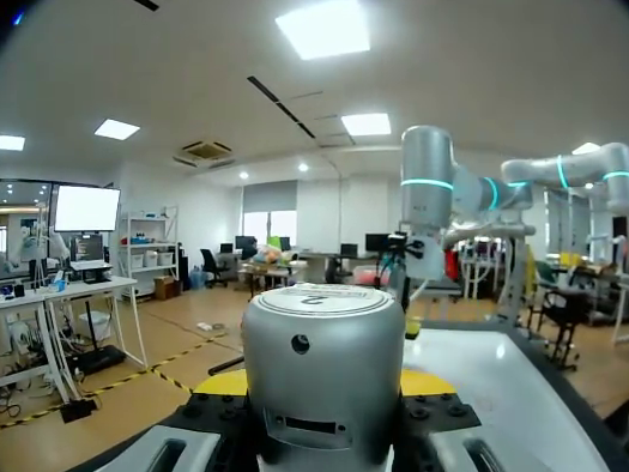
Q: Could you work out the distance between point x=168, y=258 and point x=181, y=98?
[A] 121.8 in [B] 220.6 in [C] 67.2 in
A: [A]
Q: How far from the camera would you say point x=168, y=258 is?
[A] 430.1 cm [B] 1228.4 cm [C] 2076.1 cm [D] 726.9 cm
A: [A]
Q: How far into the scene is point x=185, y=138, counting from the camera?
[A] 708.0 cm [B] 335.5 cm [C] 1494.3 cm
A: [B]
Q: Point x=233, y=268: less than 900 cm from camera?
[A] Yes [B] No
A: [A]
